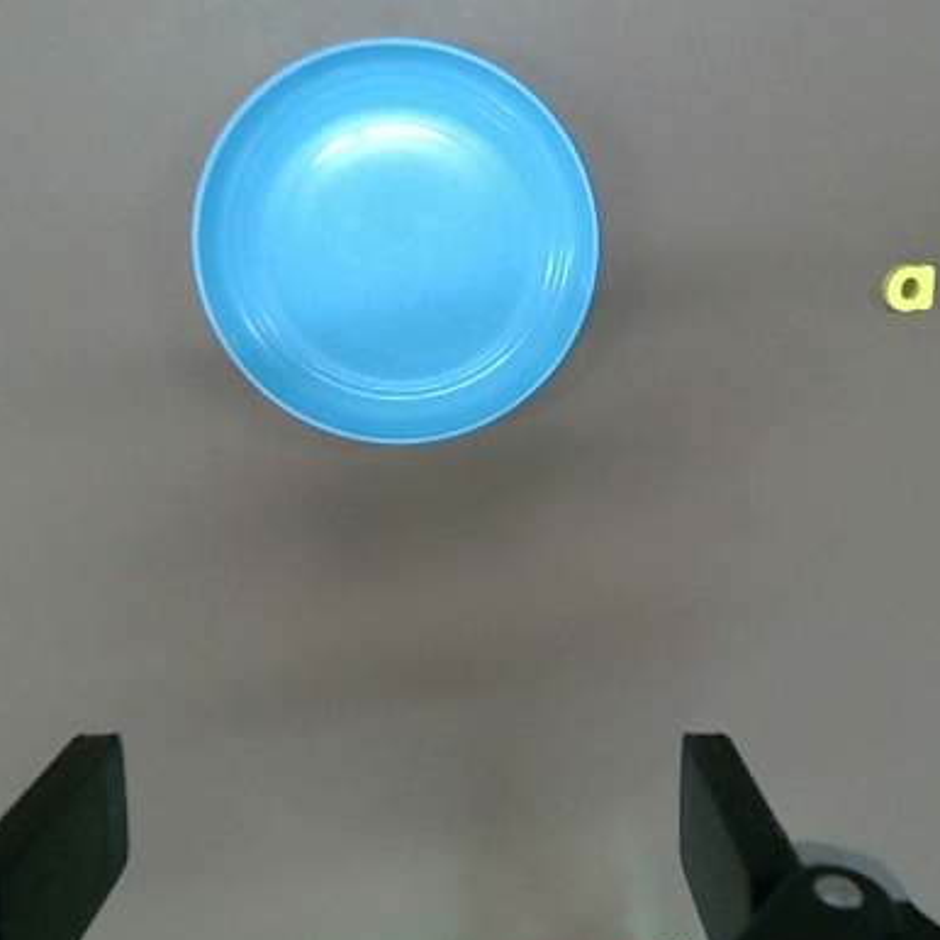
- Q: in the gripper frame, how should the end effector translate to align with the round mid-blue plate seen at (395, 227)?
a: left 2.5 centimetres and down 12.0 centimetres b: right 2.5 centimetres and down 12.0 centimetres c: left 2.5 centimetres and up 12.0 centimetres d: right 2.5 centimetres and up 12.0 centimetres
- c
- From the tips of the fingers, how far forward along the approach axis is the round mid-blue plate?
a: 16.0 centimetres b: 32.2 centimetres
- b
